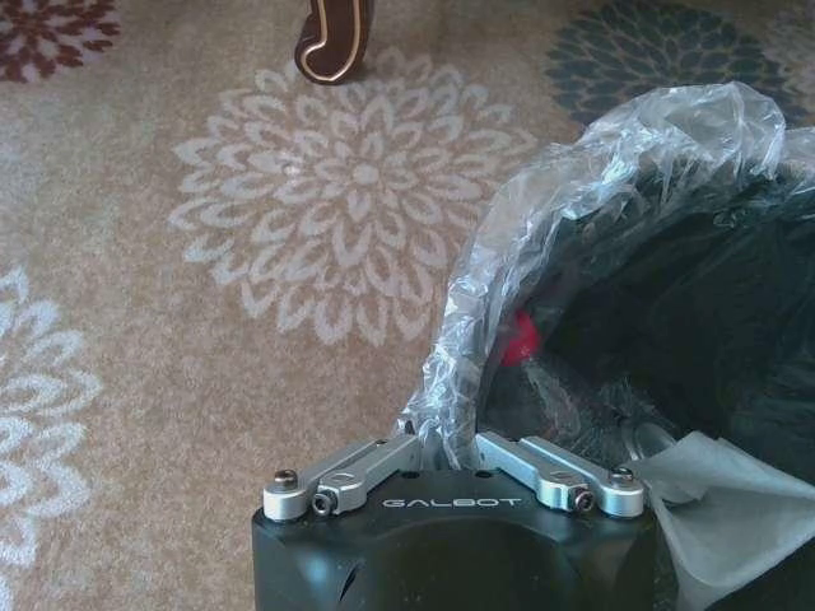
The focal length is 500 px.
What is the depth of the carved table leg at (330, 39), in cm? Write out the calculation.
Physical size ≈ 8.7 cm
Opposite edges: (300, 33), (365, 46)
Apparent size = sqrt((365 - 300)^2 + (46 - 33)^2) = 66 px
Distance = focal length * physical size / apparent size = 500 * 8.7 / 66 = 65.9 cm
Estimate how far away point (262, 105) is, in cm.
65.3
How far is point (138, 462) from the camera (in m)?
0.47
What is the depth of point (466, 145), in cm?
65.2
